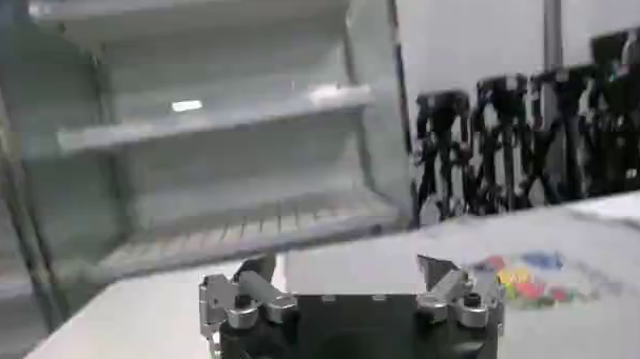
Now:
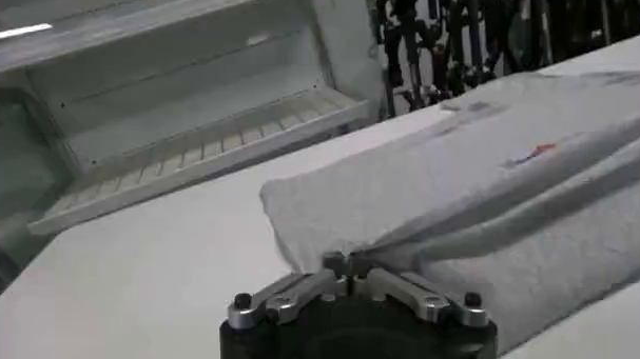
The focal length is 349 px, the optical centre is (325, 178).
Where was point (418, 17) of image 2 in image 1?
[452, 137]
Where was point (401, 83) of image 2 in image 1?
[434, 192]
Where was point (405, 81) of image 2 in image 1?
[438, 191]
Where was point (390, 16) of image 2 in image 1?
[429, 133]
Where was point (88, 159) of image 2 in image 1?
[146, 220]
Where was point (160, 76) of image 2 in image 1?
[223, 158]
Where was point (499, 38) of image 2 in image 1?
[534, 163]
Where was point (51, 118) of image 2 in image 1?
[128, 180]
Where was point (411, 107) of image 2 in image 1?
[441, 216]
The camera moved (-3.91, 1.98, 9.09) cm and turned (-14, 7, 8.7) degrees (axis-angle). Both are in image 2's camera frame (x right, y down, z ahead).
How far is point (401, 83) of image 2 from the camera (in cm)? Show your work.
Same point in image 1: (434, 192)
Lens distortion: small
With the camera's turn undone = (434, 192) rotated by (14, -7, -8.7) degrees = (385, 93)
Shift in x = 385 - 401 = -16 px
Pixels from centre = 385 - 325 = 60 px
Depth = (focal length * move right - pixels from centre * move ahead) / shift = (349 * (-3.91) - 60 * 9.09) / (-16) = (-1364.59 - 545.4) / (-16) = -1909.99 / (-16) = 119.4 cm
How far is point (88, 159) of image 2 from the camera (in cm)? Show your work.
Same point in image 1: (146, 220)
Lens distortion: small
With the camera's turn undone = (146, 220) rotated by (14, -7, -8.7) degrees = (93, 166)
Shift in y = 166 - 159 = 7 px, too small to triangulate
Estimated depth: about 114.6 cm
